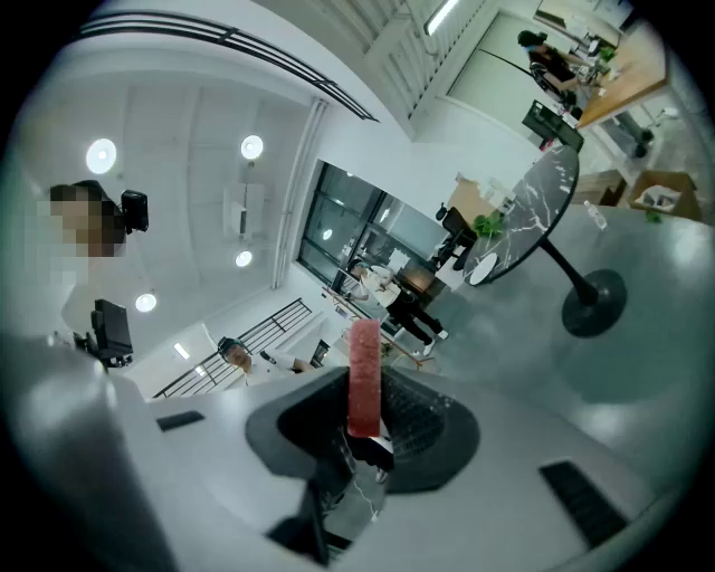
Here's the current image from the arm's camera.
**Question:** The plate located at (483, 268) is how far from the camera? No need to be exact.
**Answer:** 0.6 metres

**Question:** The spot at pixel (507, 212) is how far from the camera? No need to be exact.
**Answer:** 0.7 metres

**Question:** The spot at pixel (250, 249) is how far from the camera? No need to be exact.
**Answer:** 4.9 metres

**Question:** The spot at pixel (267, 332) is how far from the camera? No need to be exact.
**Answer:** 4.9 metres

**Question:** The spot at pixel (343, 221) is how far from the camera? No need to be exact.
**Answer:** 4.7 metres

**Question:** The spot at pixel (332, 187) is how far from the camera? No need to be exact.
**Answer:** 4.4 metres

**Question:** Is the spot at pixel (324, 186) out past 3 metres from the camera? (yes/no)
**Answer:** yes

